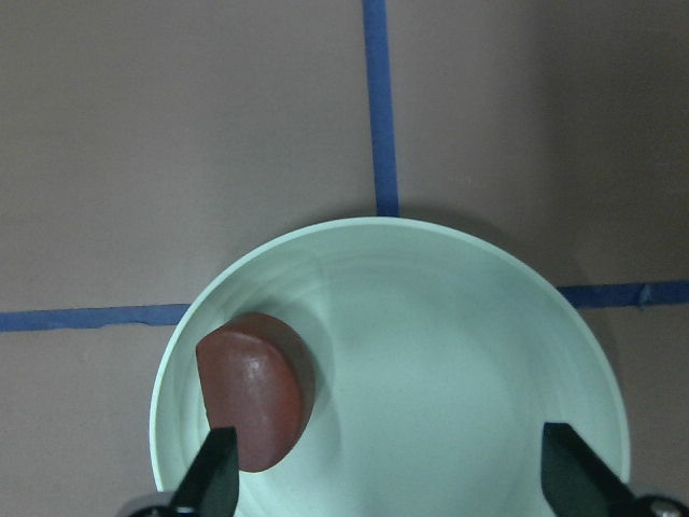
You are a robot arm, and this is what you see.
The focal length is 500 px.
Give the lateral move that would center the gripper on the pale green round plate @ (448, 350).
3.2 centimetres to the right
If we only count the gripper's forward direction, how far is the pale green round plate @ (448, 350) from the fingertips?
about 6.3 centimetres
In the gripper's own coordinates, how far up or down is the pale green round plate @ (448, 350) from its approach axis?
1.1 centimetres up
